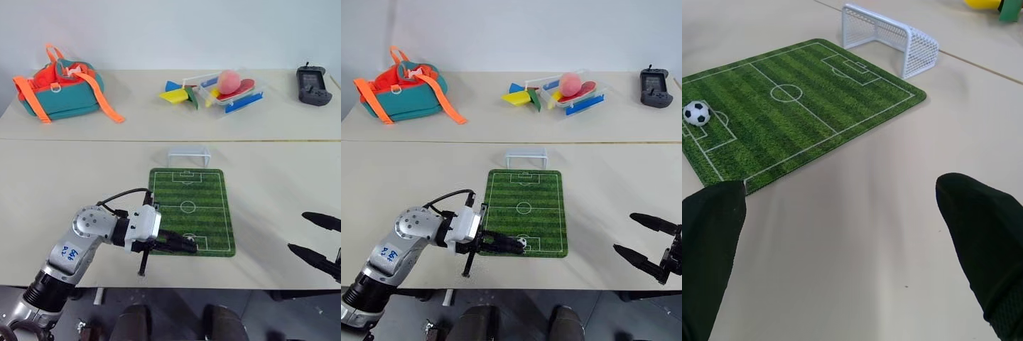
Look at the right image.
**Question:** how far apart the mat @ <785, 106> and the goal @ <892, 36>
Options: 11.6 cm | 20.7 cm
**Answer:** 20.7 cm

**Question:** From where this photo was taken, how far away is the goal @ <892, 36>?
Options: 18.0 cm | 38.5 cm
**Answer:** 38.5 cm

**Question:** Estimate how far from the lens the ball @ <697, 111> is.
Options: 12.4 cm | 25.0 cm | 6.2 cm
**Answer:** 25.0 cm

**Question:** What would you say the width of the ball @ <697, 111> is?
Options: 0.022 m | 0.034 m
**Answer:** 0.022 m

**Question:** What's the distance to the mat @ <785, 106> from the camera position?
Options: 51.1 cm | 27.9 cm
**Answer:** 27.9 cm

